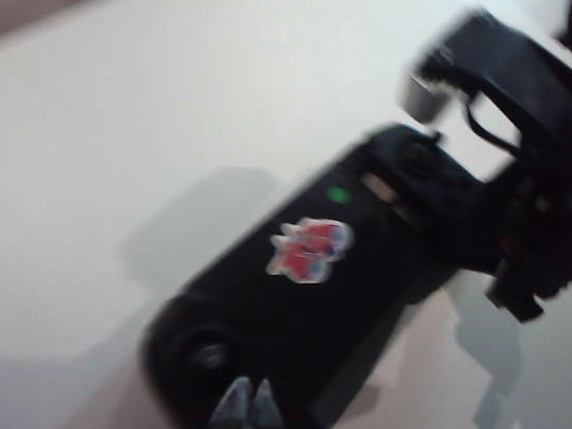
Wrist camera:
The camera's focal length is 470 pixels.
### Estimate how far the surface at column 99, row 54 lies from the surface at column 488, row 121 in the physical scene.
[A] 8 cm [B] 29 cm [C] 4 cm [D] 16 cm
[B] 29 cm

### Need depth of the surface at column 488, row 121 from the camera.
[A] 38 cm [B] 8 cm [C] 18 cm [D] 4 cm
[A] 38 cm

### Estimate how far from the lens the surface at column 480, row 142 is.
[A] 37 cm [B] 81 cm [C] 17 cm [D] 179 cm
[A] 37 cm

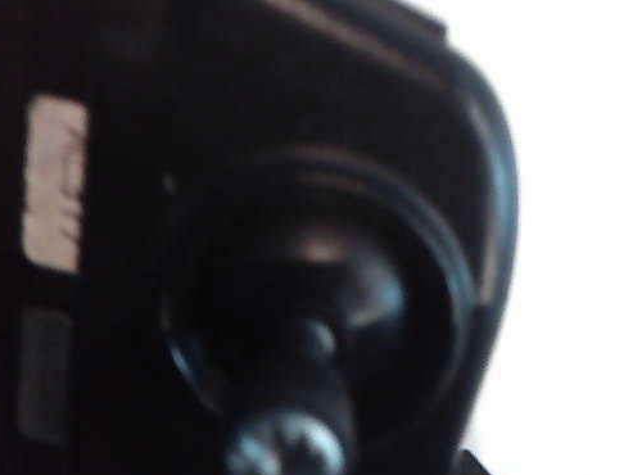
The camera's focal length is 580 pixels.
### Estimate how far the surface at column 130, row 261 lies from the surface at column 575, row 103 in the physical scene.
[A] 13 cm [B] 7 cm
[B] 7 cm

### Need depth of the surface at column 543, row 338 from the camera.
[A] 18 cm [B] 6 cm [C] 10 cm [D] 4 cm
[C] 10 cm

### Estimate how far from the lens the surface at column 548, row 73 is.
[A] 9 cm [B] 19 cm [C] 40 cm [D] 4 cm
[A] 9 cm

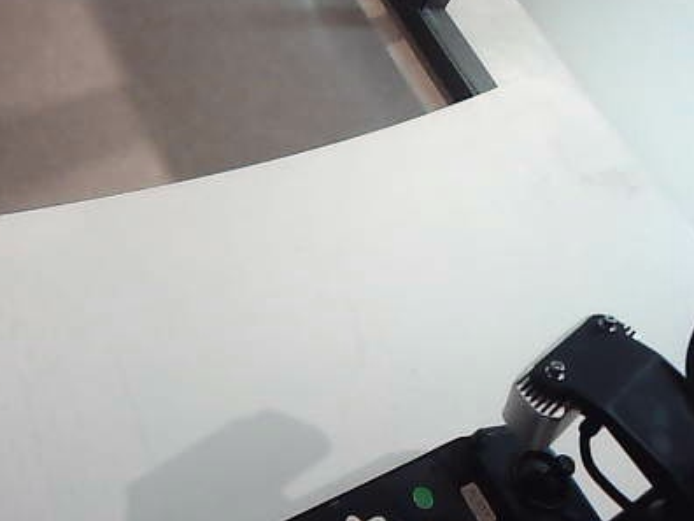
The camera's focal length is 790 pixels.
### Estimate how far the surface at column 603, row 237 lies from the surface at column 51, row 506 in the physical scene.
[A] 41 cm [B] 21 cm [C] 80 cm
[A] 41 cm

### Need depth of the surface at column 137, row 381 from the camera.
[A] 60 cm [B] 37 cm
[B] 37 cm

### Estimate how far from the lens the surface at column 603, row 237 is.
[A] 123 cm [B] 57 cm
[B] 57 cm

